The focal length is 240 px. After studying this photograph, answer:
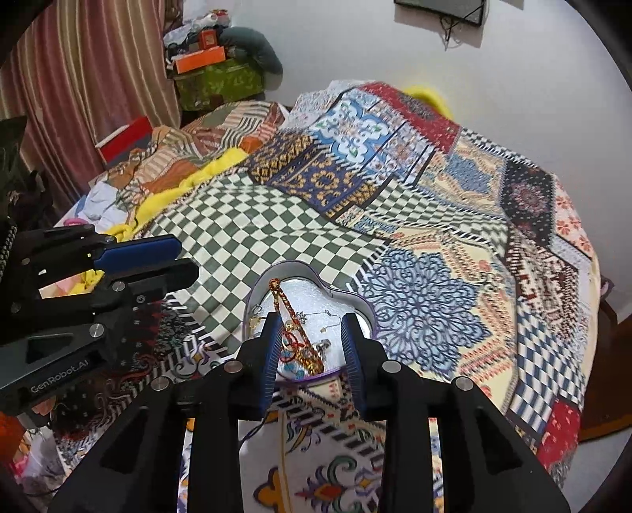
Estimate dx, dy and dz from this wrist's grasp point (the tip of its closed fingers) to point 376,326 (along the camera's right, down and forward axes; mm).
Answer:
(47, 9, 33)

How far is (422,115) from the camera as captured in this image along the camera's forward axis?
453mm

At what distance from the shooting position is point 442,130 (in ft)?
1.491

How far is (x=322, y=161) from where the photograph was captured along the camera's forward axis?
0.365 metres

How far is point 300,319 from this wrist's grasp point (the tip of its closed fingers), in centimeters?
5.3

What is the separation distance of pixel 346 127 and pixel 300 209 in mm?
209

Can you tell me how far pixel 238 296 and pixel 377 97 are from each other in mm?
465

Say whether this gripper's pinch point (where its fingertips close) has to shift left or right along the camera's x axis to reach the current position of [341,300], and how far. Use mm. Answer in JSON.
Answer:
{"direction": "right", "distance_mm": 25}

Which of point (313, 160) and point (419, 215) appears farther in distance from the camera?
point (313, 160)

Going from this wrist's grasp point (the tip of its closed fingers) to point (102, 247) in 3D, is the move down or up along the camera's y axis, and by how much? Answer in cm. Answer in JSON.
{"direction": "up", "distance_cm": 4.5}

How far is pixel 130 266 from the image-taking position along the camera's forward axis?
120mm

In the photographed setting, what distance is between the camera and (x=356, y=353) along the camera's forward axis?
0.294ft

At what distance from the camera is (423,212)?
315 mm

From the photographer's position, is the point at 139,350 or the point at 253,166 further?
the point at 253,166

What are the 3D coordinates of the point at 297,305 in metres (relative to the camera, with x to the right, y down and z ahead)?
(-0.008, 0.035, 0.189)

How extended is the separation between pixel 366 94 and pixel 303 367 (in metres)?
0.499

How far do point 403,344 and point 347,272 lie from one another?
8.0 cm

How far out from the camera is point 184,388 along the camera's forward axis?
0.228 feet

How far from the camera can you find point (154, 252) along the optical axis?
0.423 feet

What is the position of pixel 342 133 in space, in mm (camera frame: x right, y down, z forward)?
(60, -219, 377)

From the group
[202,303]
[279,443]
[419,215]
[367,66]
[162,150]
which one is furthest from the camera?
[367,66]

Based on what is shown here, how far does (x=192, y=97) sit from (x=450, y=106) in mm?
1459

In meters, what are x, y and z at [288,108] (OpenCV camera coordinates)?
(-0.068, -0.552, 0.757)

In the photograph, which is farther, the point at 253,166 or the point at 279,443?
the point at 253,166

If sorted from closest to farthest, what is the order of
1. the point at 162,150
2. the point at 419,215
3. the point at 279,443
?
1. the point at 279,443
2. the point at 419,215
3. the point at 162,150

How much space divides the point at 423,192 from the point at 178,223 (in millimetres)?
361

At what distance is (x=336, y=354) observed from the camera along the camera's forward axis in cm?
15.9
